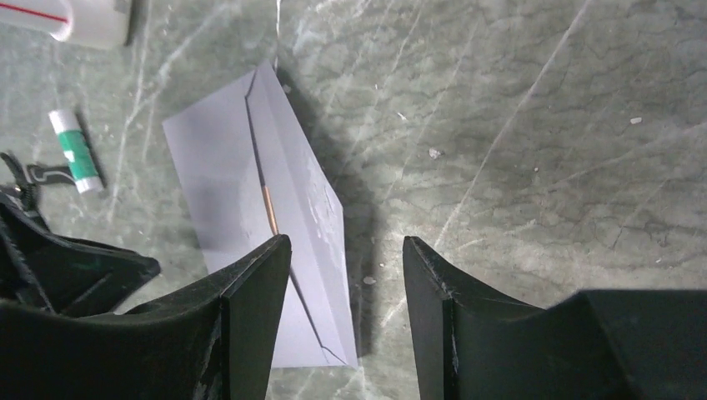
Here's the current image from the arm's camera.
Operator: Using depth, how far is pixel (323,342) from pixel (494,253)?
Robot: Best guess: 14.1 cm.
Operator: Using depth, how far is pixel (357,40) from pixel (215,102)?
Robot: Best guess: 12.3 cm.
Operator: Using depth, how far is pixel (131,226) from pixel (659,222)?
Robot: Best guess: 40.3 cm.
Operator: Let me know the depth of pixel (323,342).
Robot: Somewhere near 26.5 cm.
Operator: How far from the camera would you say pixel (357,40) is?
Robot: Roughly 22.3 cm.
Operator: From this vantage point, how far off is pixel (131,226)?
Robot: 34.4 cm or so.
